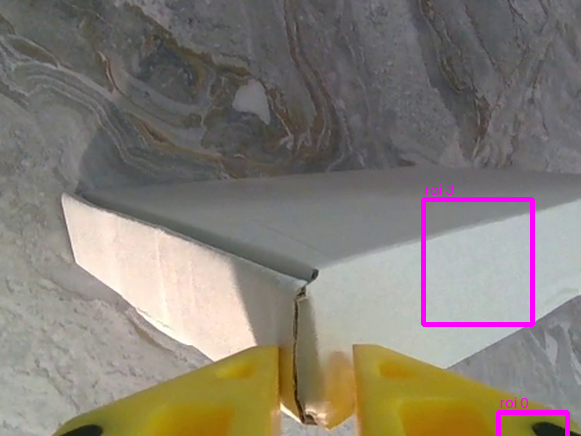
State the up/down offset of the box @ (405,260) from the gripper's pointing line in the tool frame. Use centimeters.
up: 0.9 cm
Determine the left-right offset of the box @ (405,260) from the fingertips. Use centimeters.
right: 2.0 cm
